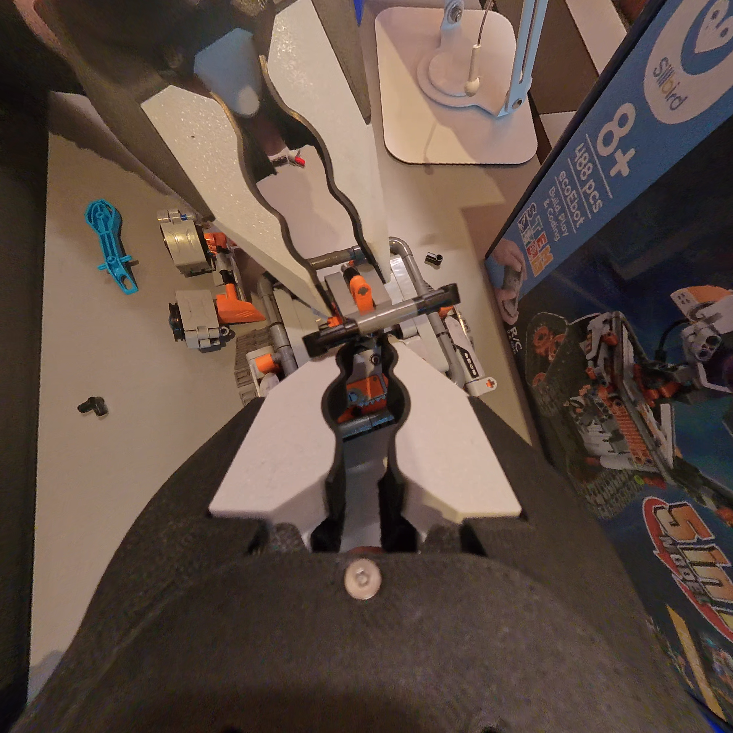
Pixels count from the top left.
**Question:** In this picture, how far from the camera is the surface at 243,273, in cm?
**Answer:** 28.7

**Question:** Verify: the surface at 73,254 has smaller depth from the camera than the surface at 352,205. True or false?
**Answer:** False

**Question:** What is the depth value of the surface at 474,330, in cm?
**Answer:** 28.9

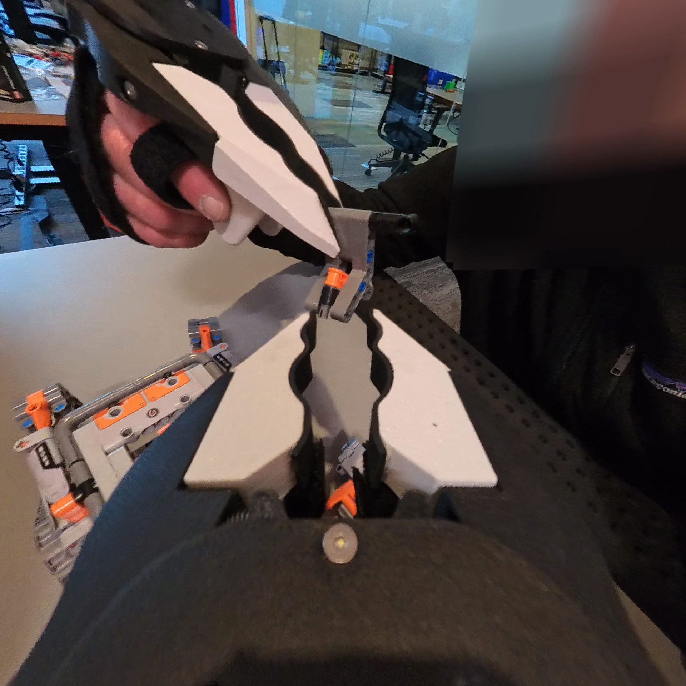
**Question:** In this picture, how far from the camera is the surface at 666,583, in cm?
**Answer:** 24.1

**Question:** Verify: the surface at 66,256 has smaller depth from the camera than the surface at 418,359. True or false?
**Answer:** False

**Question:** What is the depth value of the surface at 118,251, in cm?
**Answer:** 42.6

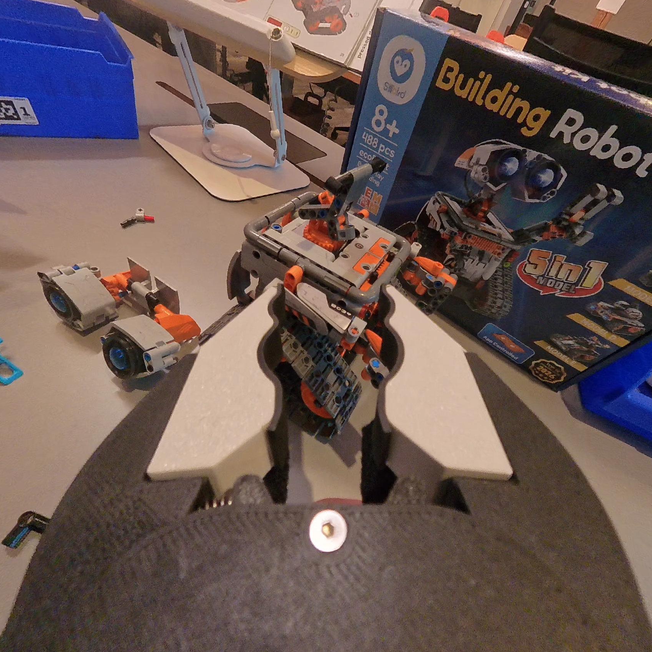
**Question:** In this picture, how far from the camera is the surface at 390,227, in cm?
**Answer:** 34.1

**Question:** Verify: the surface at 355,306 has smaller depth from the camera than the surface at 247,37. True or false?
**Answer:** True

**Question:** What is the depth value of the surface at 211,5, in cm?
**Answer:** 31.7

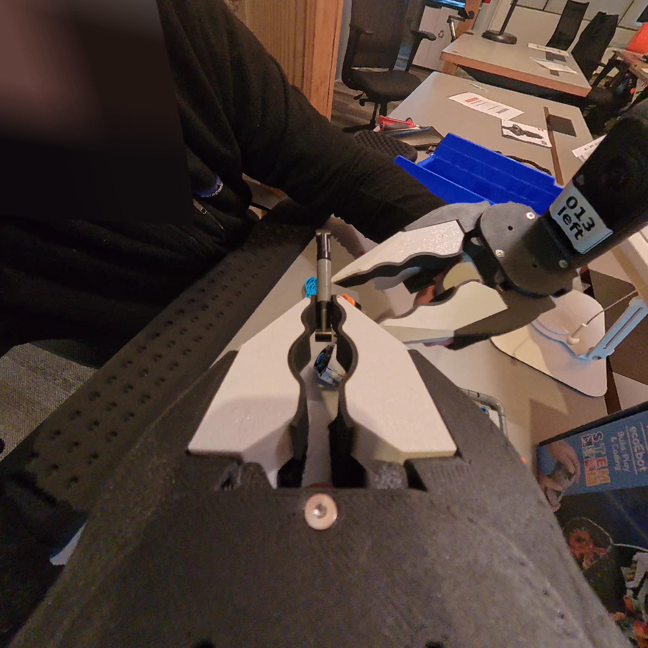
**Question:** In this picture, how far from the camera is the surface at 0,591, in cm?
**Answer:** 19.2

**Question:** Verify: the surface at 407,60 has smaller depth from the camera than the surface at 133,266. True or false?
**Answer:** False

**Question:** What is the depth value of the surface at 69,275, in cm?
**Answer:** 27.0

